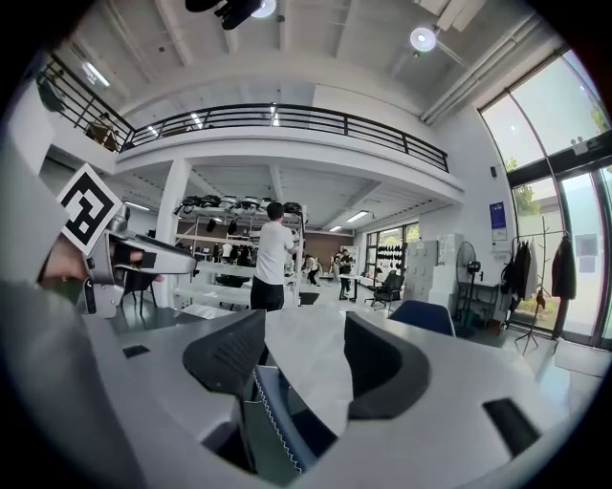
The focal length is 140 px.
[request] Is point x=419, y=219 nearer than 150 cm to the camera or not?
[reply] No.
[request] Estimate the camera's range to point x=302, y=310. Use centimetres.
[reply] I'd say 88.0 cm.
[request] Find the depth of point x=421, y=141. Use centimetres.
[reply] Depth: 236.6 cm.
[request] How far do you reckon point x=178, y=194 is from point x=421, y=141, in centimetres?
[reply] approx 497.0 cm
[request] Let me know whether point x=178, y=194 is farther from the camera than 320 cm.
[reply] No.
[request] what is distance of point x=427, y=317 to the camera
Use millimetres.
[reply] Estimated at 663 mm.
